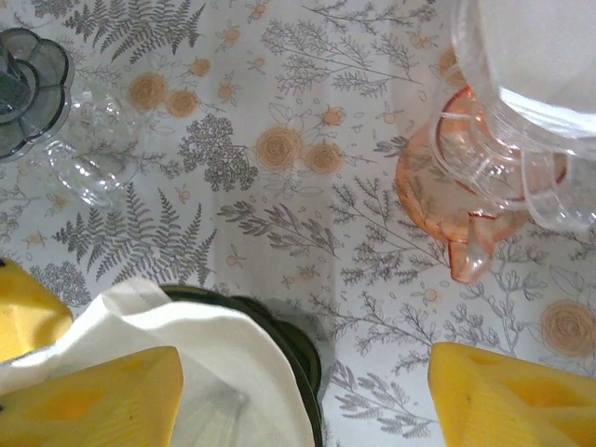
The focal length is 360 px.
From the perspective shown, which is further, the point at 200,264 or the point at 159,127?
the point at 159,127

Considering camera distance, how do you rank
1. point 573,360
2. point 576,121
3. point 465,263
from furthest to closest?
1. point 573,360
2. point 465,263
3. point 576,121

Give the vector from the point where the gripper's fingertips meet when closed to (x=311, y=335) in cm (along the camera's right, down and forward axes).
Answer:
(0.7, 5.2, 18.9)

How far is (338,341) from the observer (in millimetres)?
278

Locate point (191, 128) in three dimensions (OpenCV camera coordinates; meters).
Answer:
(-0.101, -0.088, 0.334)

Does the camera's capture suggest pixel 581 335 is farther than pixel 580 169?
Yes

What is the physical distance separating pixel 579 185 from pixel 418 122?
189 millimetres

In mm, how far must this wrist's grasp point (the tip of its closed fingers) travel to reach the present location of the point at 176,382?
33

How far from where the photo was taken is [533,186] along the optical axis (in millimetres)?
158

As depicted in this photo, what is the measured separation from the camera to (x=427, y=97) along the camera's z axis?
1.003 ft

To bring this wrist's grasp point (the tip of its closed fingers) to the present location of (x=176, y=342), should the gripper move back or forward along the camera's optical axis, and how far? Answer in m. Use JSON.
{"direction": "forward", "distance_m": 0.037}

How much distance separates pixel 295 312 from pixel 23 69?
0.258m

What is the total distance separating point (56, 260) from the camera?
1.079 ft

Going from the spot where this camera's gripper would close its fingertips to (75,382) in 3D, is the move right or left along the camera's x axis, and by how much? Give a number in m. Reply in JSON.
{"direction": "left", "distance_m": 0.046}

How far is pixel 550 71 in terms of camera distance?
0.530 feet

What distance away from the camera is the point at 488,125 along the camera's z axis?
198 millimetres

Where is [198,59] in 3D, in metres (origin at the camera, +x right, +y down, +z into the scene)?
(-0.098, -0.158, 0.348)

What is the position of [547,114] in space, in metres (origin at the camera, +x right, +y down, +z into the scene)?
(0.081, -0.036, 0.118)

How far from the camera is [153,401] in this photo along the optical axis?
78 millimetres

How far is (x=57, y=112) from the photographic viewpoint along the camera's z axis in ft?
0.780

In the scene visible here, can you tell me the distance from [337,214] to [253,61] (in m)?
0.167

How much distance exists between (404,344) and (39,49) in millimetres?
334

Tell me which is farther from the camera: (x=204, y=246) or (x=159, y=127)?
(x=159, y=127)

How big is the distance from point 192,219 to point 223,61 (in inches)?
6.04

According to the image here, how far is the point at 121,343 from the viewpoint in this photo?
0.420 ft

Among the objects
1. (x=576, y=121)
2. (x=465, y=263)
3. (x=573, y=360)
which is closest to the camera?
(x=576, y=121)

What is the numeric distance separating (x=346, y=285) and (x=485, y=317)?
0.341 feet
